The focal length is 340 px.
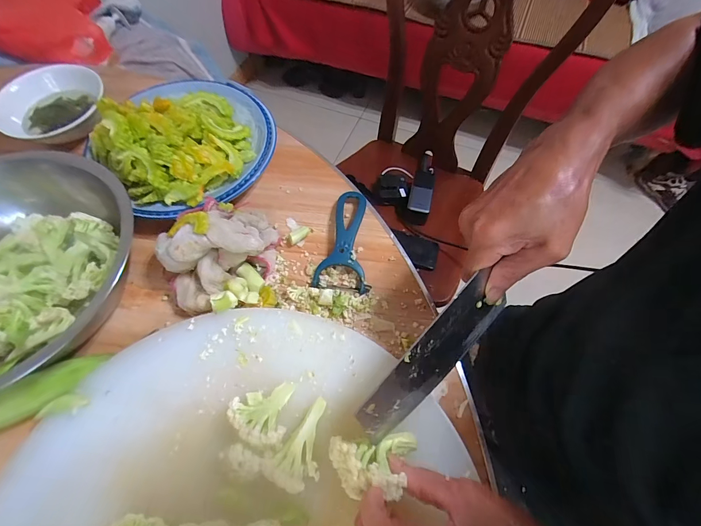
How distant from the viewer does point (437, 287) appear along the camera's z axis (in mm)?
729

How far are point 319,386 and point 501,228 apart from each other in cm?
21.2

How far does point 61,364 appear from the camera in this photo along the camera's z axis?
13.15 inches

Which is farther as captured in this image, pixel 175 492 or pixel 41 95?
pixel 41 95

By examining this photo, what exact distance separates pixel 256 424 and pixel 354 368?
100mm

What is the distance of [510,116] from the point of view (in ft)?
2.39

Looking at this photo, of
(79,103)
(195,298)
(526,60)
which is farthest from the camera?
(526,60)

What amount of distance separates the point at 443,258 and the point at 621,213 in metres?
0.93

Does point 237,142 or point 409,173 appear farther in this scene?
point 409,173

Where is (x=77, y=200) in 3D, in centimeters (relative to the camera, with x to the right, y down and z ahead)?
(-32.1, -7.4, 40.0)

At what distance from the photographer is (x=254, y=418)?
0.937ft

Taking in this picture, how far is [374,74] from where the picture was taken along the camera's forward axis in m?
1.42

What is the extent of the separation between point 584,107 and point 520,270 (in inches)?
5.50

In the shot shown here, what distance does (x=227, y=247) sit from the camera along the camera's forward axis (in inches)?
13.88

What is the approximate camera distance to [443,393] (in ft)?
1.13

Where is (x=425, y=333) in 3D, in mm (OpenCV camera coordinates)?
(57, 54, 260)

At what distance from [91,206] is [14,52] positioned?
0.60 m

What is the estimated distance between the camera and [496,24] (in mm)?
642

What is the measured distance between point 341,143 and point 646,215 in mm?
1249

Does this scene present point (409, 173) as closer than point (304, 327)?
No

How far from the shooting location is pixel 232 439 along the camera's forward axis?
0.30m

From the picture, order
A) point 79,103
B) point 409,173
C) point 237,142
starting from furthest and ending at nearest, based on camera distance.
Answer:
point 409,173 → point 79,103 → point 237,142

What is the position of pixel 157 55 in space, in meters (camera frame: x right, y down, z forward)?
(-0.460, -0.493, 0.809)
